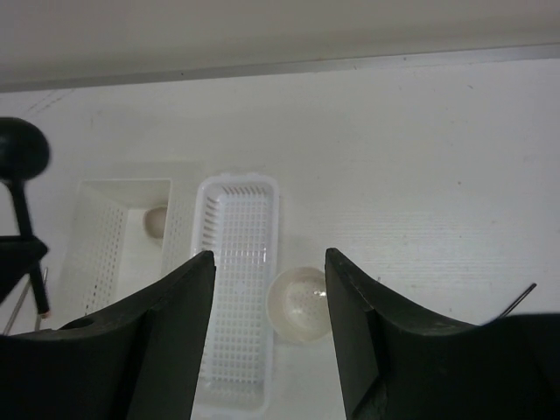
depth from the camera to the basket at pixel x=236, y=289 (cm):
43.4
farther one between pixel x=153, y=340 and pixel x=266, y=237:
pixel x=266, y=237
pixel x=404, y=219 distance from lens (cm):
42.4
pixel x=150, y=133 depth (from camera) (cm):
52.1
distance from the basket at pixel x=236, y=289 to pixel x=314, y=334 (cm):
11.3
